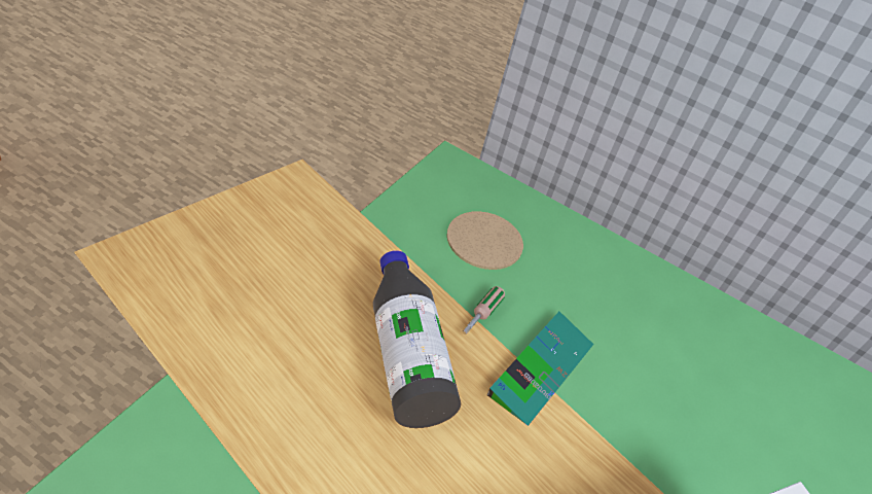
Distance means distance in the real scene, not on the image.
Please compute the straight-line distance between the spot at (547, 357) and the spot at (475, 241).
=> About 0.18 m
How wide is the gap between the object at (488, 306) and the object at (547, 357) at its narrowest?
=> About 0.05 m
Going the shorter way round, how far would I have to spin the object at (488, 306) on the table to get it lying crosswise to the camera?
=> About 57°
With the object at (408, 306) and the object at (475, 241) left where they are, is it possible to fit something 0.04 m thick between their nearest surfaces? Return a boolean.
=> True
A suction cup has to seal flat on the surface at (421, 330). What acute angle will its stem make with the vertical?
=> About 3°
